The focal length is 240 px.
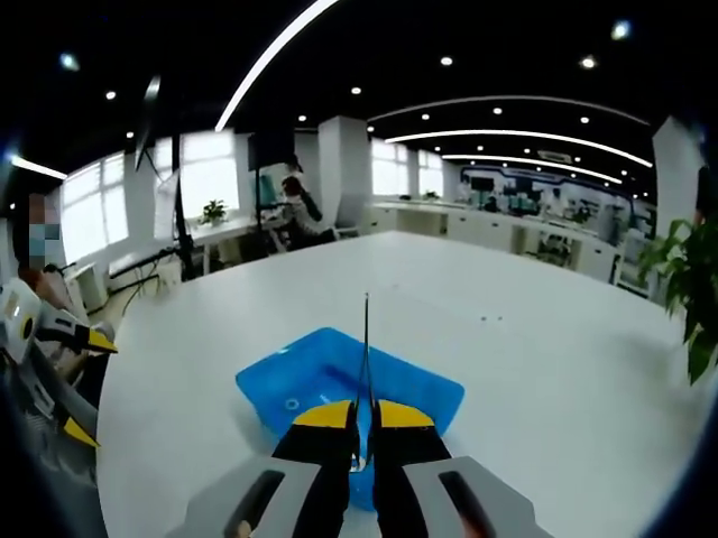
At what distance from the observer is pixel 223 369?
10.28 inches

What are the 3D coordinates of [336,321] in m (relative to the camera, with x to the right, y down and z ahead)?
(-0.041, 0.053, 0.375)

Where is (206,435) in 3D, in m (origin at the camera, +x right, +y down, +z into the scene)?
(-0.153, 0.146, 0.164)

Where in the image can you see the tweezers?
(365, 342)

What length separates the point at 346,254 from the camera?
743mm

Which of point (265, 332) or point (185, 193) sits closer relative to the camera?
point (265, 332)

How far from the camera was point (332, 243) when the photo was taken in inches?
35.80

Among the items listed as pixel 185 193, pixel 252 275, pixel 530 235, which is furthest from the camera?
pixel 185 193

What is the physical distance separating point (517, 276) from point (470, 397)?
468 mm

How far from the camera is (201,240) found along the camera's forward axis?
1.706 meters

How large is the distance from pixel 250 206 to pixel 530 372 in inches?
185.04

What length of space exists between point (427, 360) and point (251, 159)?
2.070 metres

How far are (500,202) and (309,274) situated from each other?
17.078 feet

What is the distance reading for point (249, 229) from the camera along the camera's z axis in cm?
191.0

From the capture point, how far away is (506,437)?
6.26 inches

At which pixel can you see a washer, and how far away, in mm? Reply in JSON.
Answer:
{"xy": [293, 405], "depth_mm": 213}

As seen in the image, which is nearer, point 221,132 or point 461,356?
point 461,356

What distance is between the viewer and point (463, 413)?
19.8 cm

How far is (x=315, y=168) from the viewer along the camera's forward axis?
4.446 m
